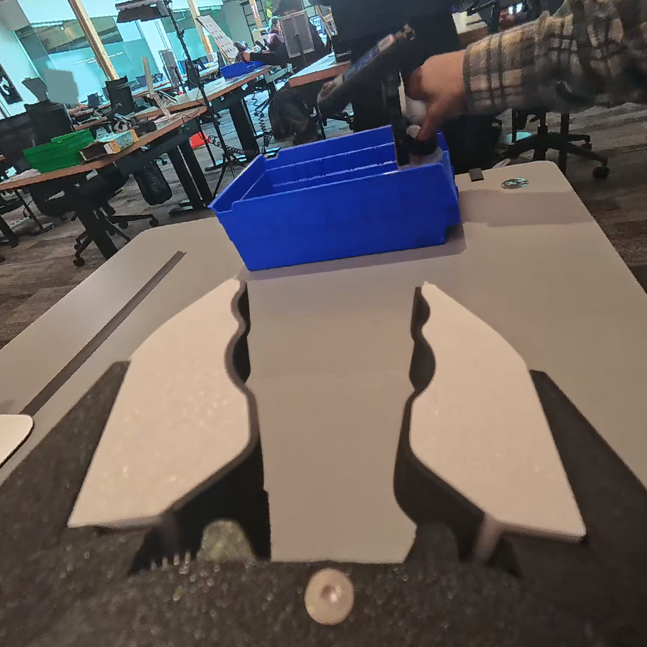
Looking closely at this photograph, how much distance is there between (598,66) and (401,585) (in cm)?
50.4

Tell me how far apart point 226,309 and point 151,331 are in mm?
438

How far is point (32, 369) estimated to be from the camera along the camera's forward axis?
50.8 centimetres

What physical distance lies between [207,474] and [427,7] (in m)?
1.534

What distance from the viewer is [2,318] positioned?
2.623m

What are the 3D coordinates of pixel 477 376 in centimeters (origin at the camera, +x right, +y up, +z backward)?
(3.3, -1.1, -8.8)

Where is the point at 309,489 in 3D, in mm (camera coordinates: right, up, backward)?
(-10, -111, -279)

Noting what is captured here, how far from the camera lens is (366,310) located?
0.424 meters

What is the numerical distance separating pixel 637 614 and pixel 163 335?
0.098 metres

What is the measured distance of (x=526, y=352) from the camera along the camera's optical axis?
0.322 meters

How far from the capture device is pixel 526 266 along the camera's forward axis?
41.0cm

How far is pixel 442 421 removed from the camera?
0.255 feet

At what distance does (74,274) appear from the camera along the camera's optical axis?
9.671 feet

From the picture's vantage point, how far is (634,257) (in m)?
1.508

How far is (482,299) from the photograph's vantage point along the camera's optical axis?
15.28 inches

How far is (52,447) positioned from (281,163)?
0.648 m

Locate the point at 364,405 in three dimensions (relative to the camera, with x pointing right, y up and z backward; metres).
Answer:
(0.032, -0.064, -0.324)
